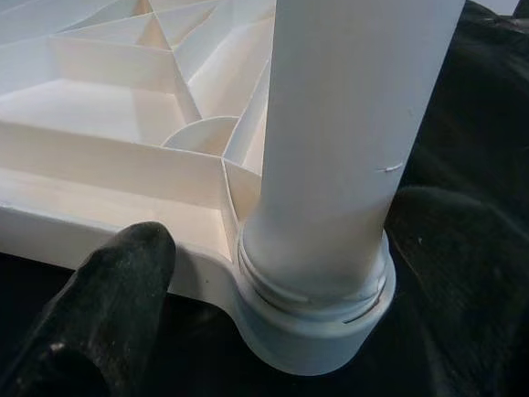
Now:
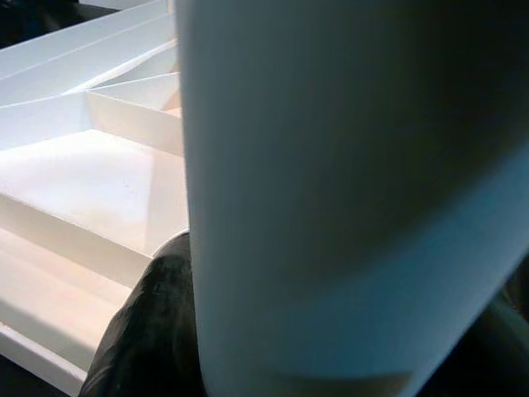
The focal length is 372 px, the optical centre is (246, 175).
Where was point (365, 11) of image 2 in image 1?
out of view
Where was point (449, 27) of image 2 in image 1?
out of view
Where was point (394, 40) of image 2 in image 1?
out of view
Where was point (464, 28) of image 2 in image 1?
out of view
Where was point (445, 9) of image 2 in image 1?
out of view
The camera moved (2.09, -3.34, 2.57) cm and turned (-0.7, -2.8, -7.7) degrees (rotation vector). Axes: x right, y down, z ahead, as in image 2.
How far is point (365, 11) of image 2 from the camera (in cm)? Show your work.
Match in image 1: out of view, so can't triangulate
Depth by eye ≈ 4.6 cm
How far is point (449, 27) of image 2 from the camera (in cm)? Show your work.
Match in image 1: out of view, so can't triangulate
Depth by eye ≈ 4.4 cm
